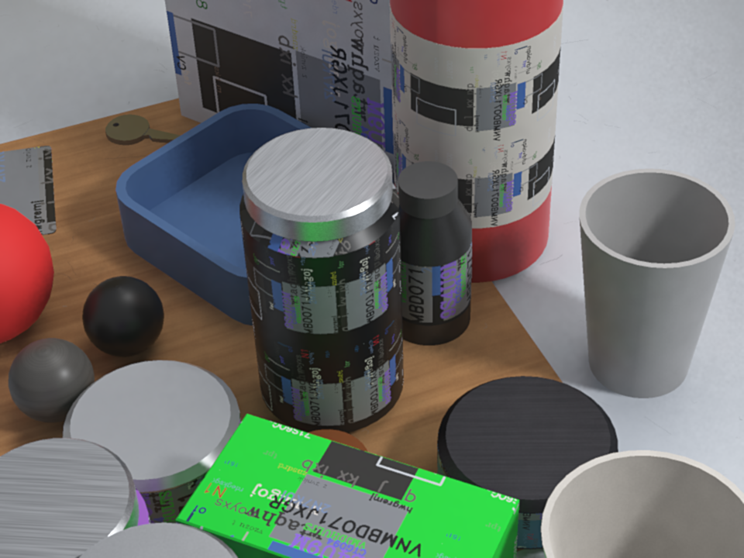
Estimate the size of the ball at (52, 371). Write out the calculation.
True size: about 4.2 cm
Opposite edges: (22, 412), (73, 344)
Size in the image = sqrt((73 - 22)^2 + (412 - 344)^2) = 85 px
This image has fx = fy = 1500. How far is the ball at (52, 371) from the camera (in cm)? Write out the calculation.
Distance from the camera = focal length * true size / size in the image = 1500 * 4.2 / 85 = 74.1 cm
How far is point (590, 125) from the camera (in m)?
0.942
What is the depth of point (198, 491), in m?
0.635
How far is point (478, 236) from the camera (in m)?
0.812
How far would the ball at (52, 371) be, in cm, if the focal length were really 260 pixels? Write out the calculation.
Distance from the camera = focal length * true size / size in the image = 260 * 4.2 / 85 = 12.8 cm
